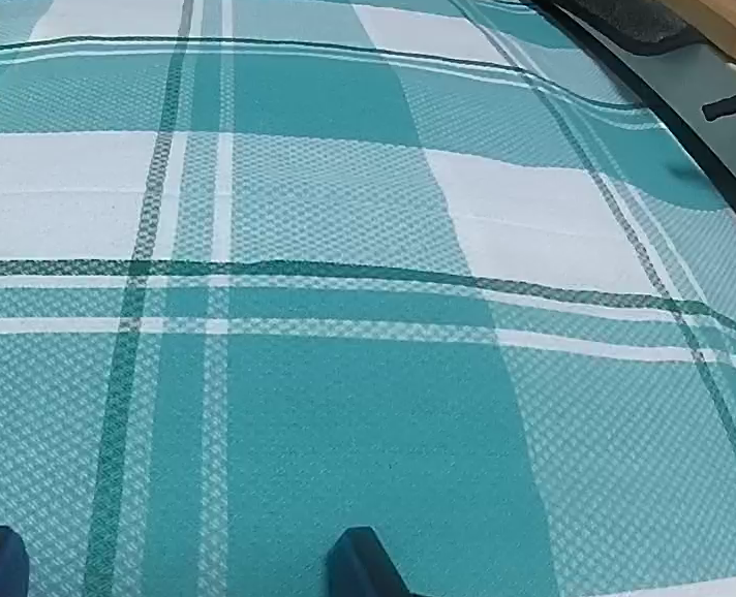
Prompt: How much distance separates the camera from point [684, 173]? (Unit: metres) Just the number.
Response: 0.305

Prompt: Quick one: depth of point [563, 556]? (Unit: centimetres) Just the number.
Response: 13.2

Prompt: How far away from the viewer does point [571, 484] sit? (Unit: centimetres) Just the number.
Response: 14.7

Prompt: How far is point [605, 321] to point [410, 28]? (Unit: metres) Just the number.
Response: 0.229

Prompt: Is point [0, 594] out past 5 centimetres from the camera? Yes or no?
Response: Yes.

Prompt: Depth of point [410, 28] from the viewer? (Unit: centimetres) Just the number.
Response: 35.0

